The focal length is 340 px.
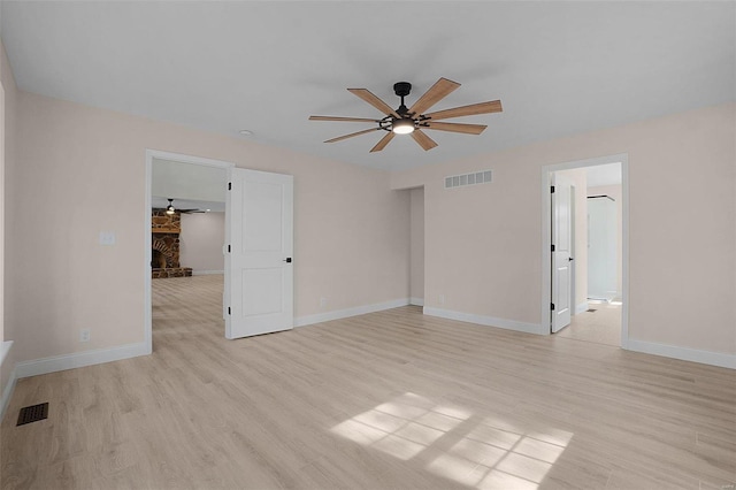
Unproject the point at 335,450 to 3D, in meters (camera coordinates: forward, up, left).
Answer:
(2.02, -1.20, 0.19)

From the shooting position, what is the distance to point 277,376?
314cm

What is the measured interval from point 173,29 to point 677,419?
4.22 m

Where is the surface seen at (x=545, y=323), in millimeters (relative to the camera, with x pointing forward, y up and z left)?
(4570, -1045, -2358)

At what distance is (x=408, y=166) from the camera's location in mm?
6043

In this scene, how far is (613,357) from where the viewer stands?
3.64m

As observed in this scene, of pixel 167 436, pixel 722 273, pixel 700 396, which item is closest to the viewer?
pixel 167 436

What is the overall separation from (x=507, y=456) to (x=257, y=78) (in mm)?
3232

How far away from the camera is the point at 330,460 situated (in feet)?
6.31

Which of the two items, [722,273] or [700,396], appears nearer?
[700,396]

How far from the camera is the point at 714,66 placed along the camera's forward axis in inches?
104

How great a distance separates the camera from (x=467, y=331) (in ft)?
15.6

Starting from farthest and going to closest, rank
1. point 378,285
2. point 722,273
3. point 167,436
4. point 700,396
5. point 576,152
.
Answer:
1. point 378,285
2. point 576,152
3. point 722,273
4. point 700,396
5. point 167,436

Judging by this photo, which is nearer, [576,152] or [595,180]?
[576,152]

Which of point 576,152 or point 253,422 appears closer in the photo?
point 253,422

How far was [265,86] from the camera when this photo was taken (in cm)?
301

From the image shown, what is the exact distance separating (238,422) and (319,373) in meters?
1.00

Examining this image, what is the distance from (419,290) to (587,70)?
15.7ft

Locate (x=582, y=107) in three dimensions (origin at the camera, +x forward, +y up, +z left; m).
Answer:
(3.45, 1.38, -2.15)

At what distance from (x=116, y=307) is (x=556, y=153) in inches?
215

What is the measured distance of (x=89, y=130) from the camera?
3441 mm

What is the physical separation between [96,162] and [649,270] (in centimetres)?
595

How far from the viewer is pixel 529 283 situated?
186 inches
